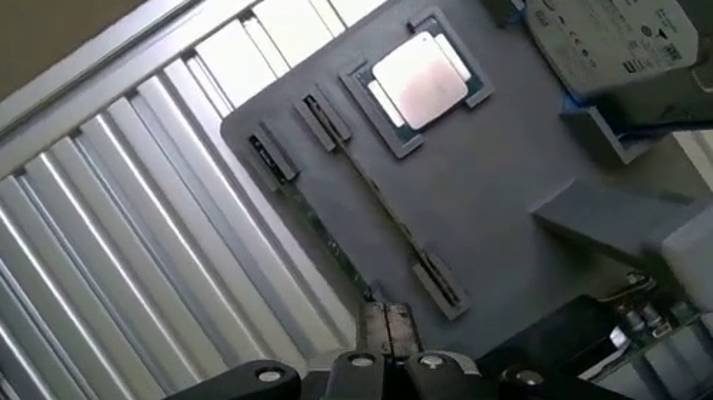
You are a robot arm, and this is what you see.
**Moving the square processor chip near column 420, row 82 only sideways to close the gap with the hard drive, does it go right or left?
a) right
b) left**
a

**In standard image coordinates, where y grows downward, which of the square processor chip near column 420, row 82 or the ram has the smaller y value?
a) the square processor chip
b) the ram**
a

**If this image were a map with north pointing down, which of the ram or the hard drive would lie further north?
a) the ram
b) the hard drive**
a

**To push the hard drive out of the shot without it ever being centred, should the camera turn left or right?
a) left
b) right**
a

